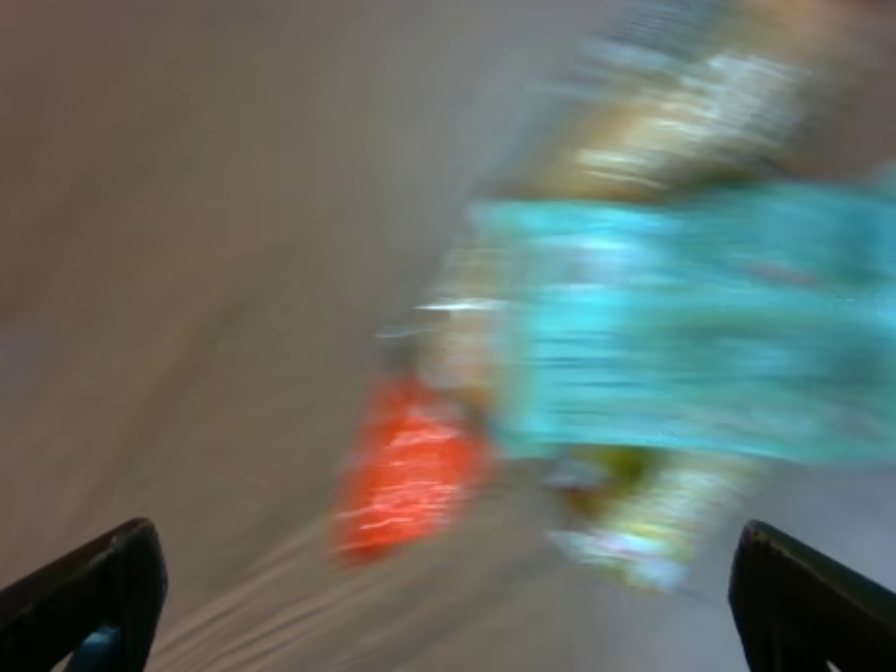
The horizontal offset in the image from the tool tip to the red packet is 10 millimetres left.
